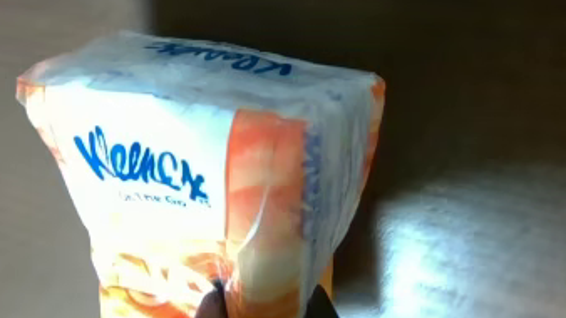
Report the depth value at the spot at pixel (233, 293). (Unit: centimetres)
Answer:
7.5 cm
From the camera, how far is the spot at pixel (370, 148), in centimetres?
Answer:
9.3 cm
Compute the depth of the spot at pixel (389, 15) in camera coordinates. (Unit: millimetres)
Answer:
88 mm
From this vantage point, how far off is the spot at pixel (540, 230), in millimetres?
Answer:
97 mm
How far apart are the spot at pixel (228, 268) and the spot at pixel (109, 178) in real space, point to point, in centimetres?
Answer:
2.3 cm
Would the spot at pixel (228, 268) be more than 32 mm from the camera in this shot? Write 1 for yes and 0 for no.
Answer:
1
